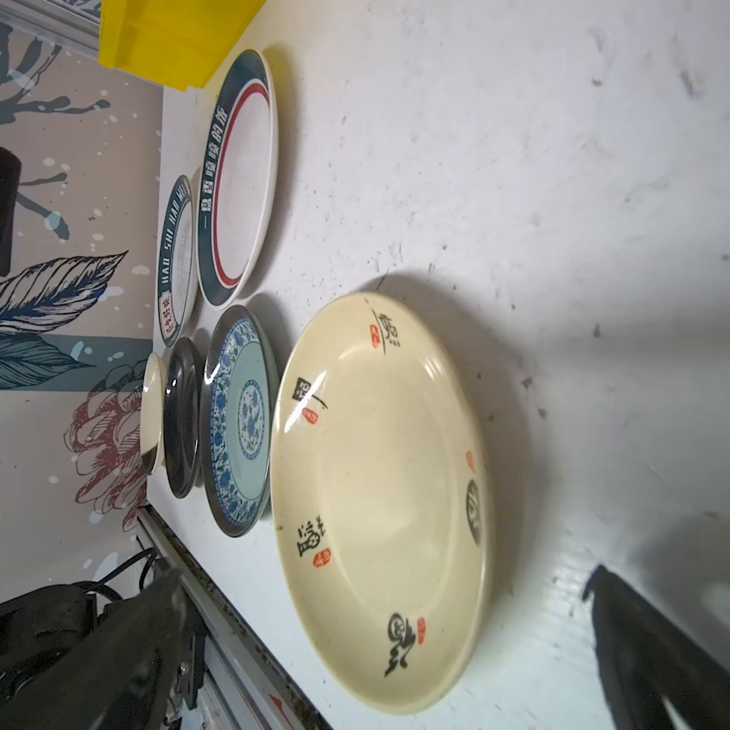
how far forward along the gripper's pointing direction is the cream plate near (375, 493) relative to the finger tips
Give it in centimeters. Roughly 7 centimetres
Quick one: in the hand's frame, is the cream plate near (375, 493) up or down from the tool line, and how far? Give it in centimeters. Down 4 centimetres
